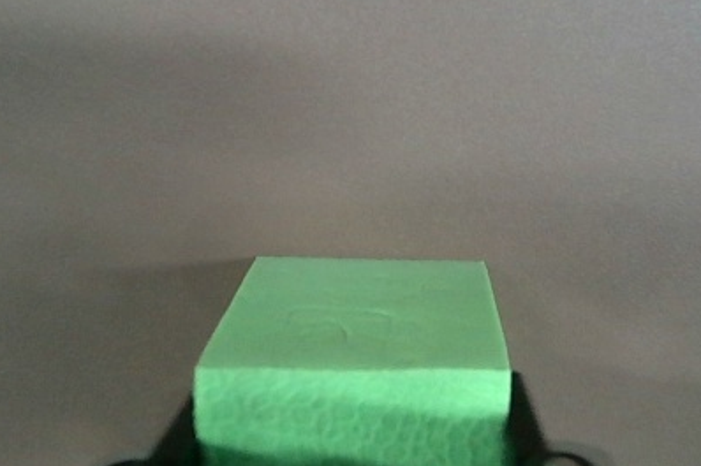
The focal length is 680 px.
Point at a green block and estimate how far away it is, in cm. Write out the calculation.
Position in the image: (354, 377)
Endpoints: (196, 415), (506, 415)
Span in the image = 506 - 196 = 310 px
Physical span ≈ 5.6 cm
Distance from the camera = focal length × physical span / span in the image = 680 × 5.6 / 310 = 12.3 cm
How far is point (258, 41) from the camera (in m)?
0.164
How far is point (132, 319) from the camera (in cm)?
18.1
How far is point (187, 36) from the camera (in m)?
0.163
